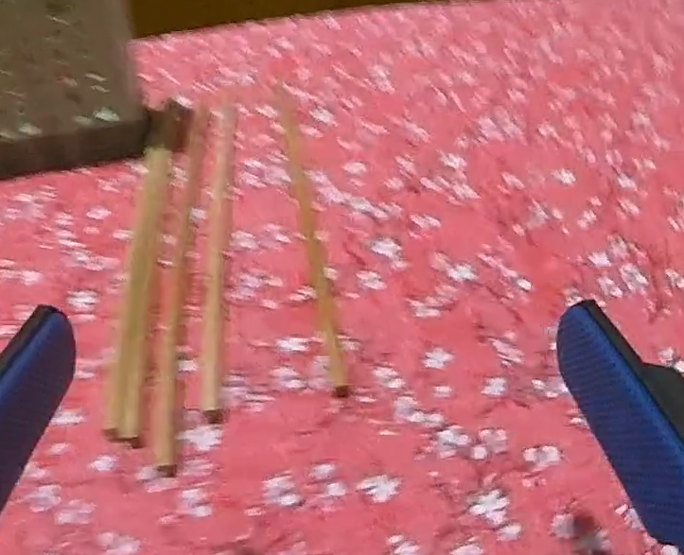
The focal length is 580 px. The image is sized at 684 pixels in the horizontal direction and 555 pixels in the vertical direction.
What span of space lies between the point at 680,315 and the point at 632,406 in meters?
0.17

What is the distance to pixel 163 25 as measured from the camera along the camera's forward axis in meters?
1.37

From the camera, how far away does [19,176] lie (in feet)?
1.09

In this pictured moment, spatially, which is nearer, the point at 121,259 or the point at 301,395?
the point at 301,395

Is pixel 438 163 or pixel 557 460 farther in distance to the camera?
pixel 438 163

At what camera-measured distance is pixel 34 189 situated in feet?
1.05

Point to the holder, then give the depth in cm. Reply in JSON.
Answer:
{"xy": [29, 54], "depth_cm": 28.3}

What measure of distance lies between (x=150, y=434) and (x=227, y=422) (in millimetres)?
30

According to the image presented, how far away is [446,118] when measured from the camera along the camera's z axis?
352mm

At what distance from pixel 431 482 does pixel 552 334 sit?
0.08 meters

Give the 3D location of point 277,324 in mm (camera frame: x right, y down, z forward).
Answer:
(-27, 20, 245)

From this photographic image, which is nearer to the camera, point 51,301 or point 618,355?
point 618,355

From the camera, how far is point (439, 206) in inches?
11.43

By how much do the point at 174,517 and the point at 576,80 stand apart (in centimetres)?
37.6

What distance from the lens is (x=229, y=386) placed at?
22.3 cm

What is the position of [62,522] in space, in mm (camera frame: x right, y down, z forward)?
(-97, 94, 180)

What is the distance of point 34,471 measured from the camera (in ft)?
0.63

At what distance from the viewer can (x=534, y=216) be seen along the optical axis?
0.915 feet
